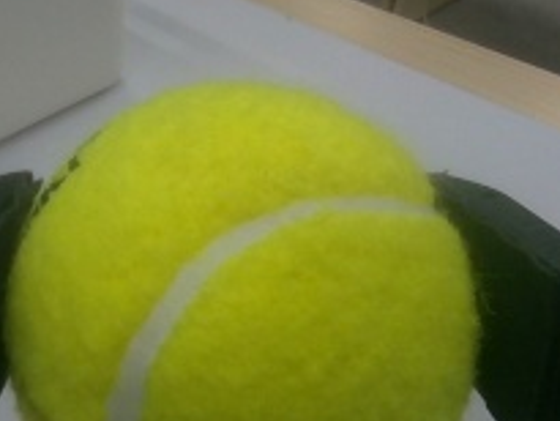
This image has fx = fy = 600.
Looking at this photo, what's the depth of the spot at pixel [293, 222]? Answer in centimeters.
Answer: 5.9 cm
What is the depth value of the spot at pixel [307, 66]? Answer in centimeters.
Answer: 36.5 cm
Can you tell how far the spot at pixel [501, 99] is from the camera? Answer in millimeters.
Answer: 401 mm
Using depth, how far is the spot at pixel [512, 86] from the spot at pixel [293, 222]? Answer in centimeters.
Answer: 39.4 cm
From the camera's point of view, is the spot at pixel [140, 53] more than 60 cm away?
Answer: nope
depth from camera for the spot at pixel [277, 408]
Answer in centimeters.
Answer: 6.2 cm
